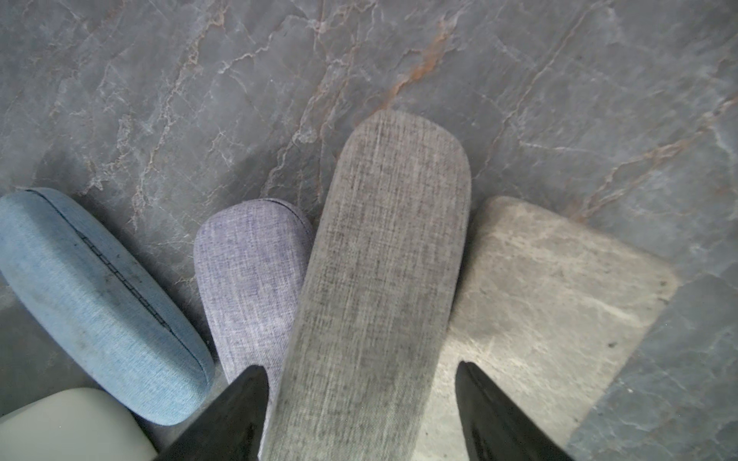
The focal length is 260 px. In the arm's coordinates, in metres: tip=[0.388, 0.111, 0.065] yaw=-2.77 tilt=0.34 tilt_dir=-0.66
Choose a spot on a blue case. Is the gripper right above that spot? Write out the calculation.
Blue case: at (88, 292)
Where the gripper would land: (363, 377)
Error right in the image ≈ -0.157 m
Error up in the image ≈ 0.010 m
Image right, in the arm's axes = (cos(yaw), sin(yaw)) = (cos(-2.77), sin(-2.77)) = (-0.932, -0.363)
Image up, in the arm's axes = (-sin(yaw), cos(yaw)) = (0.363, -0.932)
Move = error right × image right + error up × image up = -0.157 × (-0.932, -0.363) + 0.010 × (0.363, -0.932) = (0.150, 0.048) m
Goal = tip + move = (0.388, 0.111) + (0.150, 0.048) = (0.538, 0.159) m
Distance to move = √(0.150² + 0.048²) = 0.157 m
Lined up (within 0.02 m)? 0.157 ≥ 0.02, so no
